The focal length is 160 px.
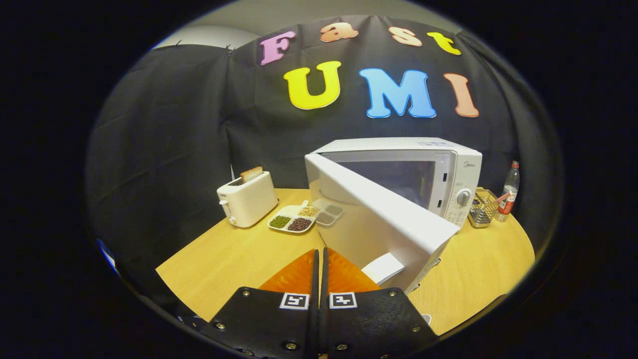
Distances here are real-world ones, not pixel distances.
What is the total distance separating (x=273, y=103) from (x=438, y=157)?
813 millimetres

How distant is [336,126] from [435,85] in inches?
22.84

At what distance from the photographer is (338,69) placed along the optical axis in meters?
0.603

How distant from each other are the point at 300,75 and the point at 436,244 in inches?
36.60

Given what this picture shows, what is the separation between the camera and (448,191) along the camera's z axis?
0.288 metres

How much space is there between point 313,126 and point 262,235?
0.594m

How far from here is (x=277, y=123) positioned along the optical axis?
77.3 cm

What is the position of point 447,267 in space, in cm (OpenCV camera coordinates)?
(26.4, 20.0, 22.8)

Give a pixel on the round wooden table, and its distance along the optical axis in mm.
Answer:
(224,260), 338 mm

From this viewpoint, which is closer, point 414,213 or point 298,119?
point 414,213

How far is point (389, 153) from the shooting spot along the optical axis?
0.305m

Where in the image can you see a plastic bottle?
[510, 187]

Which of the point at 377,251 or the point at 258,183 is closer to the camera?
the point at 377,251

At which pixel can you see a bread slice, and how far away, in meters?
(251,173), 0.528 meters

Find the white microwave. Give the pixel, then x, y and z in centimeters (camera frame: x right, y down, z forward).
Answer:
[449,170], at (27.3, -3.9, 27.6)

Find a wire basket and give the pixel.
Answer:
(482, 208)

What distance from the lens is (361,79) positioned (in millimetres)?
599

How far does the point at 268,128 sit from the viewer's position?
0.794 metres

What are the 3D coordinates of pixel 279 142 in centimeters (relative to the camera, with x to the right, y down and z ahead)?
(-23.2, -25.9, 80.9)

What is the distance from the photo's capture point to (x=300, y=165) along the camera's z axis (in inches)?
32.48

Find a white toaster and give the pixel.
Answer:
[246, 199]

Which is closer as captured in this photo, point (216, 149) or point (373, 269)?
point (373, 269)

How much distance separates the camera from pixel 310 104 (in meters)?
0.708
